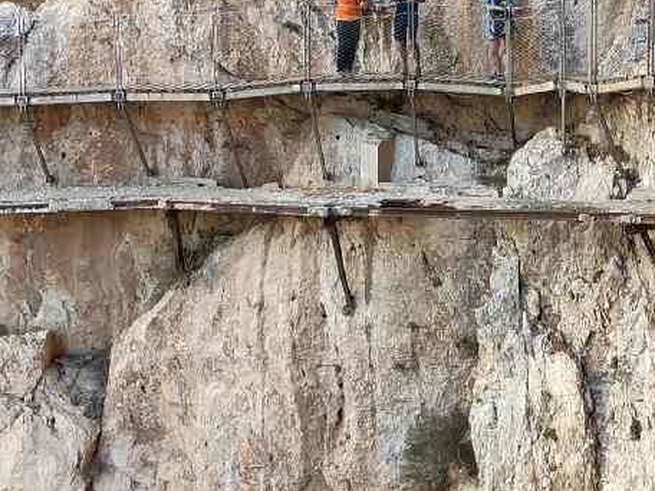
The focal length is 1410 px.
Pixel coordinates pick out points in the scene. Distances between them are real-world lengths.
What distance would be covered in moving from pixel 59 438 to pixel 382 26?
6200 mm

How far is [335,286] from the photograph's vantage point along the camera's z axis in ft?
54.3

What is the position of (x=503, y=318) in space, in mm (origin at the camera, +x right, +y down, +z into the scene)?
(1972, 815, 15799)

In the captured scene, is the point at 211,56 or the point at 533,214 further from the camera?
the point at 211,56

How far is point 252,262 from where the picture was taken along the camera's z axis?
672 inches

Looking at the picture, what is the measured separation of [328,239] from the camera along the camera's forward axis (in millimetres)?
16435

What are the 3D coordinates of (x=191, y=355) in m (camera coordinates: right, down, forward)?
(-1.55, 1.28, 17.31)

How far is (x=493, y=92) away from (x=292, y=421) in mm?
4466

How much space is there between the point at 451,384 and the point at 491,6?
4.30 m

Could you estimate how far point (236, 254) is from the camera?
17.3 meters

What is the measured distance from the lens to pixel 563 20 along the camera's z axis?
1564 centimetres

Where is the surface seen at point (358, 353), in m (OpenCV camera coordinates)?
(0.38, 1.23, 16.46)

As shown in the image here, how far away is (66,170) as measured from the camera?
60.9 feet

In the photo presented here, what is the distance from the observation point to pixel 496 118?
16498 mm

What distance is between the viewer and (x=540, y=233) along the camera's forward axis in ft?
50.8

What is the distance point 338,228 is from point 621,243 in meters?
3.33

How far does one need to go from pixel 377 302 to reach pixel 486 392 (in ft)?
5.36

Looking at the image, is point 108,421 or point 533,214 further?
point 108,421

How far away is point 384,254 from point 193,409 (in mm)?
3015

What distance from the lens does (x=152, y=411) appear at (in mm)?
17533
